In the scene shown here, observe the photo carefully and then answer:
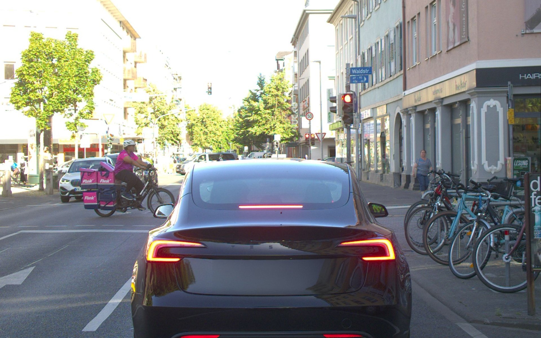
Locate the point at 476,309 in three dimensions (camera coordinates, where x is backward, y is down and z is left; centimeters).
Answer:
(-927, 137, -199)

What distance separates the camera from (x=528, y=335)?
26.4ft

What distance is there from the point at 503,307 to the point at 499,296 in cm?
65

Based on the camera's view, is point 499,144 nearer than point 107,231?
No

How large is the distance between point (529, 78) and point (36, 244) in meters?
15.6

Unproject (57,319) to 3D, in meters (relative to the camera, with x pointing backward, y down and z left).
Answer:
(-8.86, 1.40, 1.93)

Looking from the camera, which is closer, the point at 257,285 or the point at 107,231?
the point at 257,285

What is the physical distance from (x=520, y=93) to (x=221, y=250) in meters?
20.7

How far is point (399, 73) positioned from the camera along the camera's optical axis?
43.3 metres

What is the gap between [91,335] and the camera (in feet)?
26.6

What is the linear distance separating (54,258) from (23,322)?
18.1 feet

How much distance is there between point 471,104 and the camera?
30083mm

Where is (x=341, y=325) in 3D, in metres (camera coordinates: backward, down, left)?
(-5.63, 0.93, -0.42)

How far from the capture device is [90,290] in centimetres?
1061

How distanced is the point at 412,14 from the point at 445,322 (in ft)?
105

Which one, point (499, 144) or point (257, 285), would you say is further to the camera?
point (499, 144)

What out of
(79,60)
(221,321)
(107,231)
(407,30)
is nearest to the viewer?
(221,321)

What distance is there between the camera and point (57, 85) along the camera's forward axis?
43769 mm

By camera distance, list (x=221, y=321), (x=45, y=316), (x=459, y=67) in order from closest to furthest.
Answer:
(x=221, y=321) < (x=45, y=316) < (x=459, y=67)

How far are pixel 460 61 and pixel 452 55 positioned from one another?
1286 millimetres

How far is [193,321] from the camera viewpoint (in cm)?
557

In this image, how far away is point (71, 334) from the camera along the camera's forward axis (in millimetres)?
8134

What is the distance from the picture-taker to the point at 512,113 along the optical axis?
26996mm
